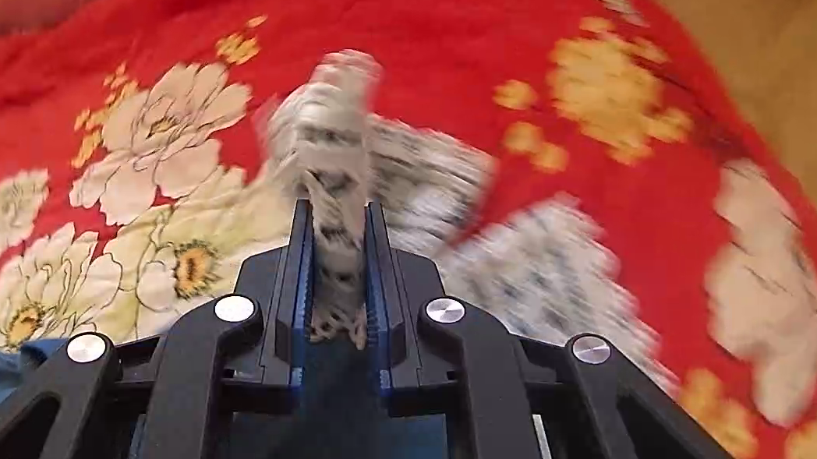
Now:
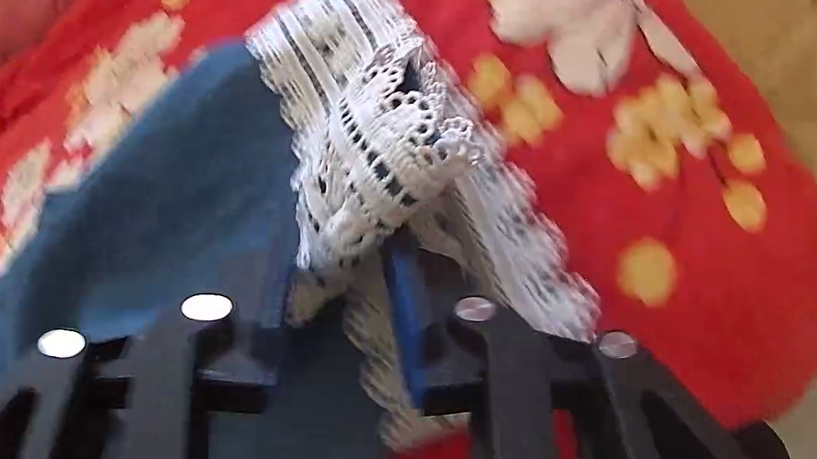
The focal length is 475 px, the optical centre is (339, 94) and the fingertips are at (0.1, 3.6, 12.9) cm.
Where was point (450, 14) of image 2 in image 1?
[664, 289]
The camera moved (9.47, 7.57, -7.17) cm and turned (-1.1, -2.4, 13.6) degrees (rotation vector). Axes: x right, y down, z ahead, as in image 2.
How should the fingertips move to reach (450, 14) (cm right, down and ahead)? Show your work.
In image 1: (664, 289)
Lens distortion: too large to triangulate
Estimated depth ~ 20.8 cm
Right of the camera ~ 5.0 cm
Down from the camera ~ -3.6 cm
Offset = (right, down, depth) - fingertips = (5.0, -3.6, 20.8) - (0.1, 3.6, 12.9) = (4.9, -7.2, 7.9) cm
Is that point where the fingertips would close? no
